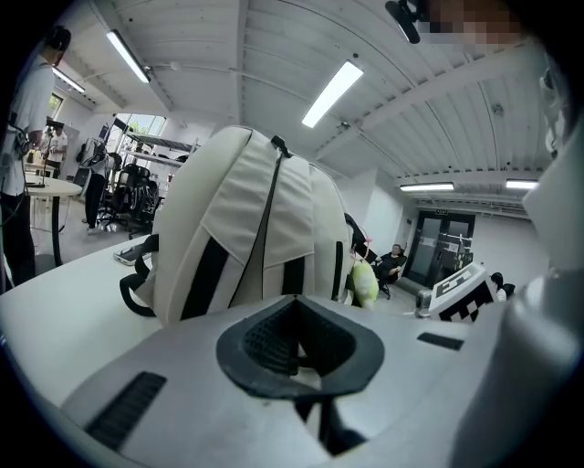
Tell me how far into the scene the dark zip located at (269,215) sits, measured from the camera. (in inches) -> 6.9 in
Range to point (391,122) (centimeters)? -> 155.6 cm
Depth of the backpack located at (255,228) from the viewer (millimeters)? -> 161 mm
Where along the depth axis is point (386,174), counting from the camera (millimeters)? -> 3090 mm
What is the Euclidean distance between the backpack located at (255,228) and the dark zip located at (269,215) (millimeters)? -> 26 mm
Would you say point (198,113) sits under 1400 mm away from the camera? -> no
